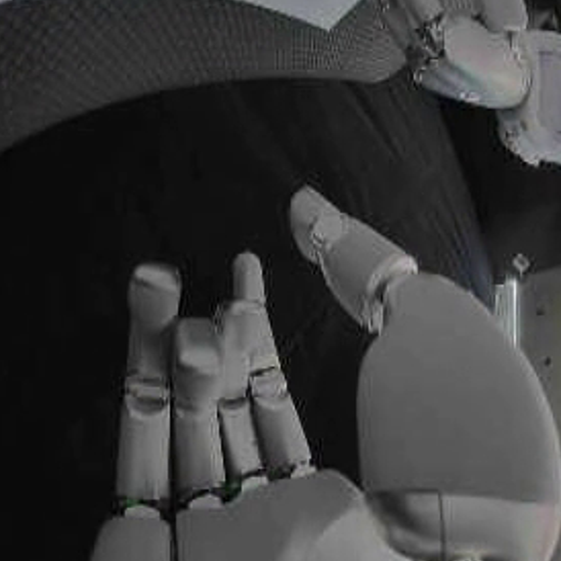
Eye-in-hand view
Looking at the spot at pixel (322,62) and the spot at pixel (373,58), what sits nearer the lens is the spot at pixel (322,62).
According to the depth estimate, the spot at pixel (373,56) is 49.3 cm from the camera.
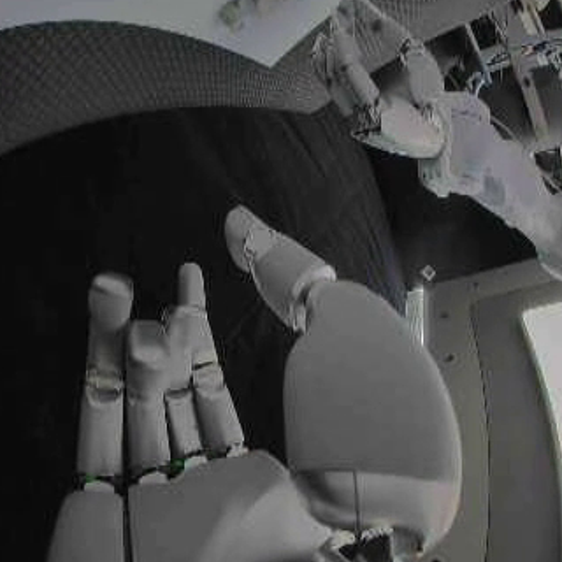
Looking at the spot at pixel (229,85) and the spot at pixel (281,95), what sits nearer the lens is the spot at pixel (229,85).
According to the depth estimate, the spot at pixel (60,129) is 15.6 cm from the camera.
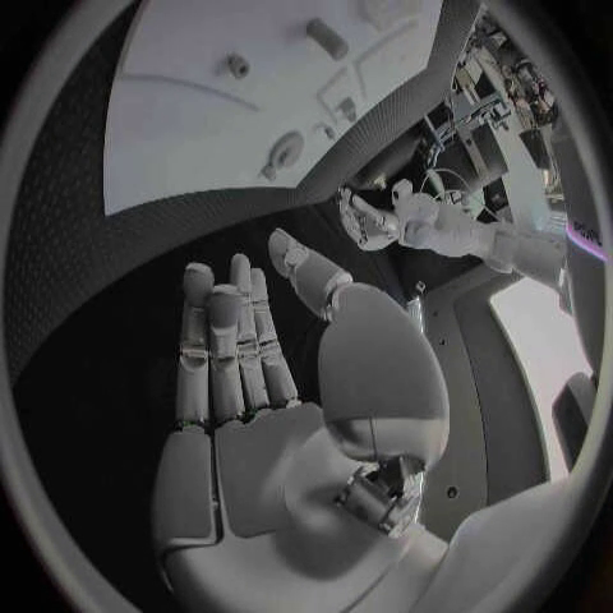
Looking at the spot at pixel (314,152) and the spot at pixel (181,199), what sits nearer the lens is the spot at pixel (181,199).
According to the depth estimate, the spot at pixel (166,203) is 15.7 cm from the camera.
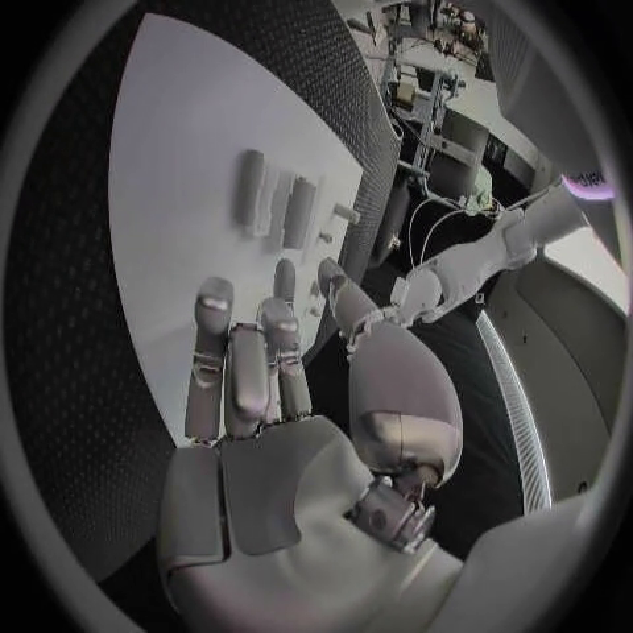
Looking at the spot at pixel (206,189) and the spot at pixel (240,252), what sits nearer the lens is the spot at pixel (206,189).
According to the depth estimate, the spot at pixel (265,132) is 12.3 cm from the camera.
